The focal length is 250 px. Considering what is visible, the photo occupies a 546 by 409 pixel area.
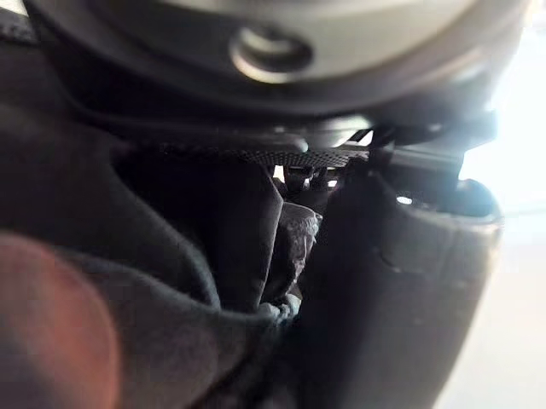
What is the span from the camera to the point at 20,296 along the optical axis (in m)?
0.04

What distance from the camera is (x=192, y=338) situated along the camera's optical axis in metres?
0.06

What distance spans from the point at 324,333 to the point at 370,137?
1.98 inches

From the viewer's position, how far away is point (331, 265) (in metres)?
0.06

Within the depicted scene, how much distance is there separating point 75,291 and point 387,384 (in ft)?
0.23

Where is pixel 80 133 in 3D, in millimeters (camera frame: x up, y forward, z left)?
(21, 63, 50)

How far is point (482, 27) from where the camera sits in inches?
1.42

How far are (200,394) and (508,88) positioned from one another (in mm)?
90

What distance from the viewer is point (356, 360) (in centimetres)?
5.8

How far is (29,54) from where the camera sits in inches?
2.39

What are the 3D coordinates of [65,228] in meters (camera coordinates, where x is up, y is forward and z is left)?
(-0.002, 0.056, 0.048)

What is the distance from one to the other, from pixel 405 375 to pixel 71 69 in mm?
93

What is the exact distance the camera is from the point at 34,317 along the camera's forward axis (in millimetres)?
40

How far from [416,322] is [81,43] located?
3.13 inches

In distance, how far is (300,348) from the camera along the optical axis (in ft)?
0.23

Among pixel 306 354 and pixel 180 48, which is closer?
pixel 180 48

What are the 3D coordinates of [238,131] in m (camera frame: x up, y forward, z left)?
(0.021, 0.062, 0.011)

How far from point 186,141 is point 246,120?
0.02 meters

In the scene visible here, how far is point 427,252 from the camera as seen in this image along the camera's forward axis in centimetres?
4.4

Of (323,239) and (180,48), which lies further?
(323,239)
